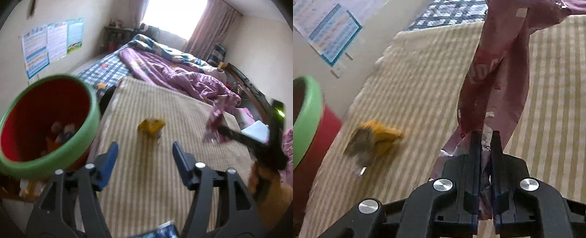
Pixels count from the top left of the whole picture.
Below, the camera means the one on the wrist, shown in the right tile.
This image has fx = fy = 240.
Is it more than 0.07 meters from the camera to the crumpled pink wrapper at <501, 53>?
Yep
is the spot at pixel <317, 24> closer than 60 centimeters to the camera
Nope
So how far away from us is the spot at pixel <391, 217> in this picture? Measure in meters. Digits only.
0.080
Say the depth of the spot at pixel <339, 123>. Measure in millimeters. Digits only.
362
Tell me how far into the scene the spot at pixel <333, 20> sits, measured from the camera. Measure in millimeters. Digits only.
1446
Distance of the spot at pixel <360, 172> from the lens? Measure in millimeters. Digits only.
260
